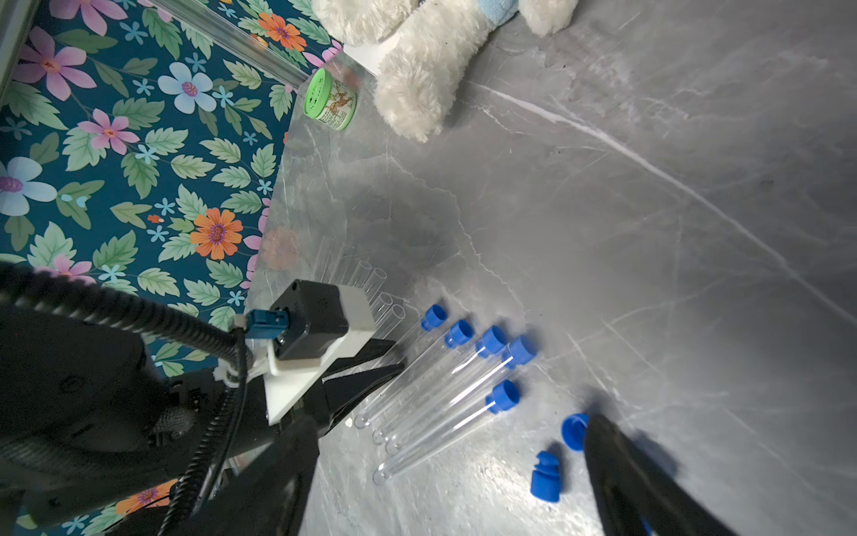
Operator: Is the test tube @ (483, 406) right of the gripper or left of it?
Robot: Looks like right.
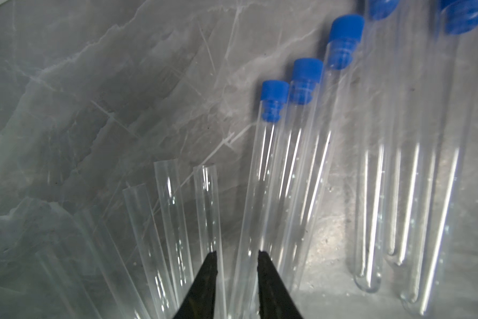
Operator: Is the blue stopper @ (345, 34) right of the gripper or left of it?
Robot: Looks like right.
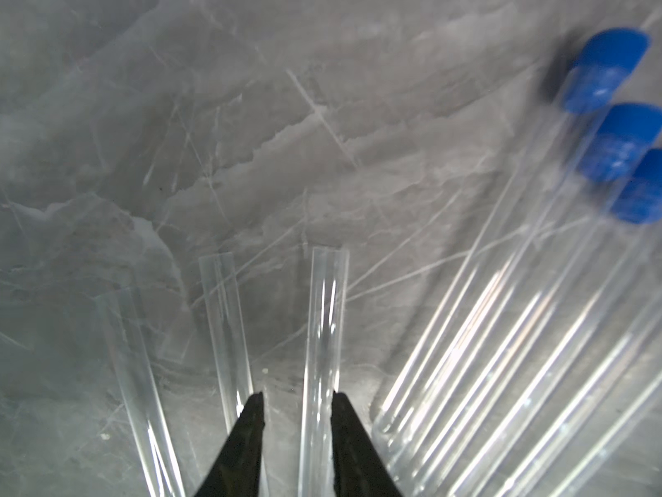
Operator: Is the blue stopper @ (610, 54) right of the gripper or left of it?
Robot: Looks like right.
